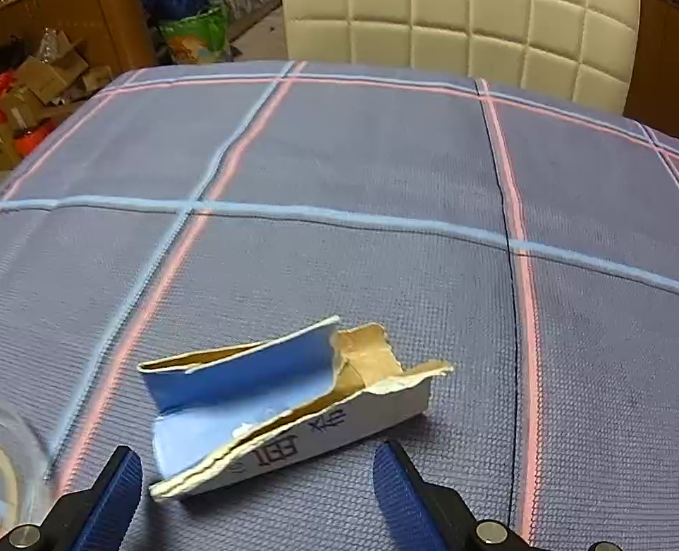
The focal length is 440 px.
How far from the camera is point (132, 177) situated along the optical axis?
0.23 metres

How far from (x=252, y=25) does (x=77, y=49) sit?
171.4 cm

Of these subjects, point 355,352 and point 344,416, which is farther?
point 355,352

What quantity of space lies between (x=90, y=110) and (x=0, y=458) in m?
0.30

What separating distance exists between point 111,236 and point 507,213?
0.19m

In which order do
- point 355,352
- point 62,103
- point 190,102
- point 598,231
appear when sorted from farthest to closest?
point 62,103
point 190,102
point 598,231
point 355,352

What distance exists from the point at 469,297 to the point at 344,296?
50mm

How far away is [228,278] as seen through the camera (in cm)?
17.1

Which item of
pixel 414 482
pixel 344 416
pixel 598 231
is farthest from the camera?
pixel 598 231

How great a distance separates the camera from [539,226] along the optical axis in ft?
0.65

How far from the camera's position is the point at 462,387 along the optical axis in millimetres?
140

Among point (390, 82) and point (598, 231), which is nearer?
point (598, 231)

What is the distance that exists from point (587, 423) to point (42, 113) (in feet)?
7.71

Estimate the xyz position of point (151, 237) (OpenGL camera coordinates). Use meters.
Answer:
(-0.087, 0.020, -0.190)

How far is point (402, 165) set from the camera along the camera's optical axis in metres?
0.23

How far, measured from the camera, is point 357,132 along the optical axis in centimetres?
25.0

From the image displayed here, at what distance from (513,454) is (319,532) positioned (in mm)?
66

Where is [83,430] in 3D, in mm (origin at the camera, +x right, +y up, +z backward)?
(-88, -52, -124)

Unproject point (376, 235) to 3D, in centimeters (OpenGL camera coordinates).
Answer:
(1.6, 1.7, -18.8)

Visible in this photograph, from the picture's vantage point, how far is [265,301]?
0.16 meters

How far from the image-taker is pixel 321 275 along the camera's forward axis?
17.2cm

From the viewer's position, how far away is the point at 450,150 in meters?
0.24

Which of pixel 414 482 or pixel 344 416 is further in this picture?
pixel 344 416
